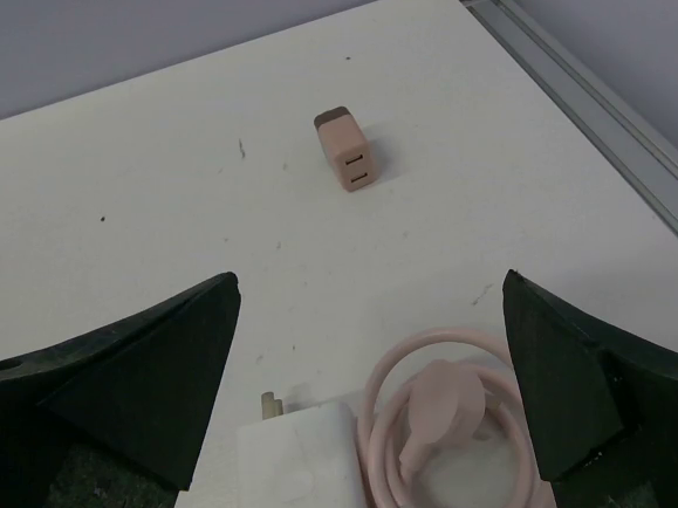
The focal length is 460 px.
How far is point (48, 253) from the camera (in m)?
0.334
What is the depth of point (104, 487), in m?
0.082
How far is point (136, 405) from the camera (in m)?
0.091
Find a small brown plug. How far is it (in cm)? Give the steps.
Position in the image: (344, 143)
Endpoints: (328, 112), (364, 185)
Size in pixels = sqrt((364 - 328)^2 + (185 - 112)^2) = 81 px
True size ≈ 5.6 cm
Depth = focal length * true size / size in pixels = 460 * 5.6 / 81 = 31.8 cm
